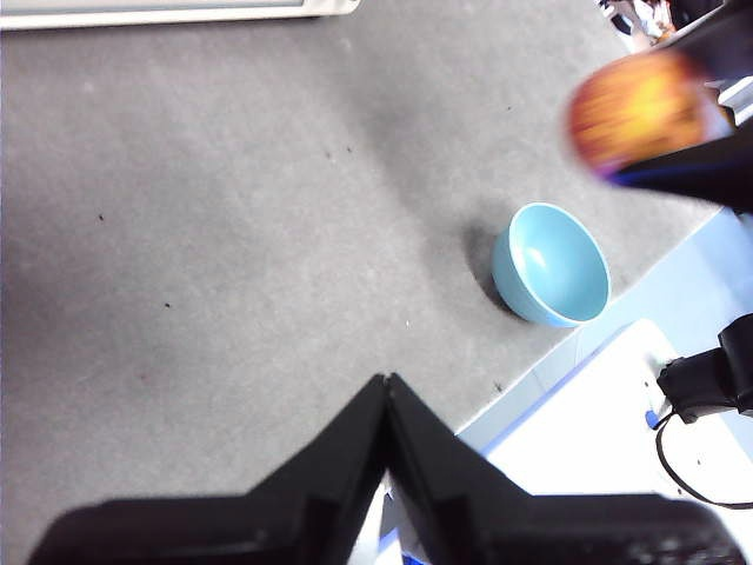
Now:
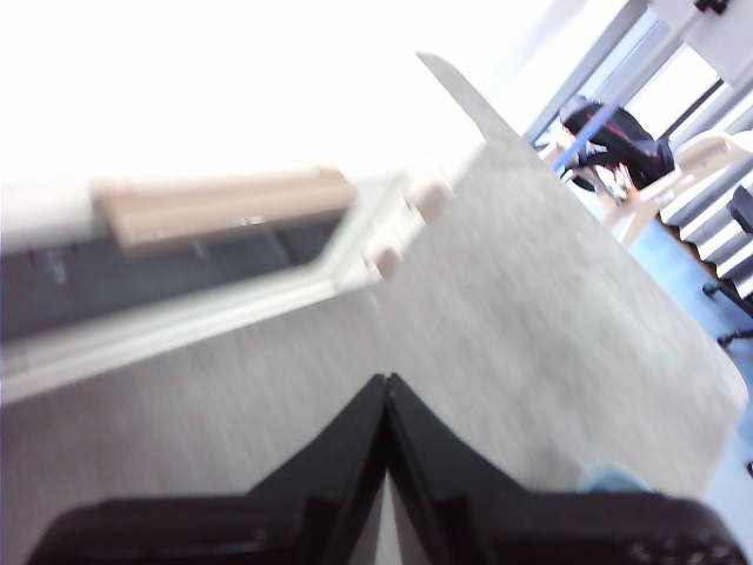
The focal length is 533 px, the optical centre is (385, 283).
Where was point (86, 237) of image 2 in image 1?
out of view
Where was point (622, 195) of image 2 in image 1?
[657, 33]
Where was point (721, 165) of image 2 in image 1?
out of view
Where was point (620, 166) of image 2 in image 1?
[662, 2]
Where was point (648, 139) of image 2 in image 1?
out of view
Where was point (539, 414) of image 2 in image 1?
[499, 175]
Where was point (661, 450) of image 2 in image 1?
[616, 230]
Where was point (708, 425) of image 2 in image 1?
[672, 222]
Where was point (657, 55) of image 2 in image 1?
out of view
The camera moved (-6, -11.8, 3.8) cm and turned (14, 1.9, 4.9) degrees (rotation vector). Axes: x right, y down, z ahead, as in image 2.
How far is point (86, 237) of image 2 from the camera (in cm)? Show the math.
Match in image 1: out of view, so can't triangulate
Depth by eye: about 24.8 cm
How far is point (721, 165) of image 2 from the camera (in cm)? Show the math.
Match in image 1: out of view, so can't triangulate
Depth by eye: about 167.9 cm
